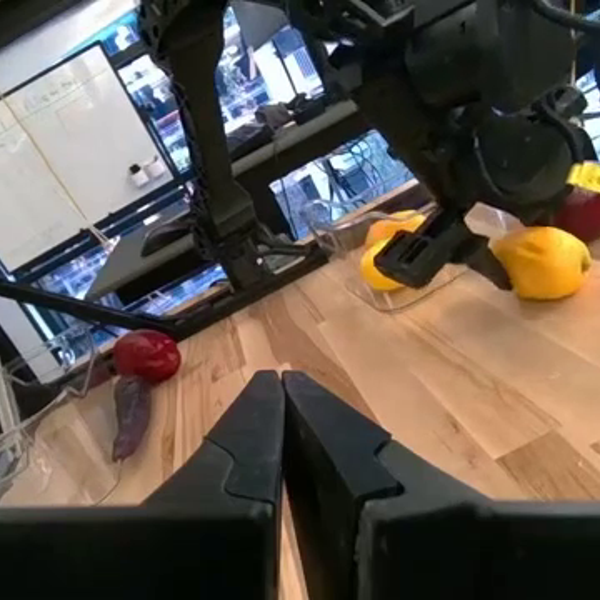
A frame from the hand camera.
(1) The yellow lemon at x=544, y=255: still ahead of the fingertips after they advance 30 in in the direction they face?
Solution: no
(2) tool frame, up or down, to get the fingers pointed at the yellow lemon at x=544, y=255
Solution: It's down in the gripper's frame.
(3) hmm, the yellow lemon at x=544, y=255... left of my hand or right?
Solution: Easy: right.
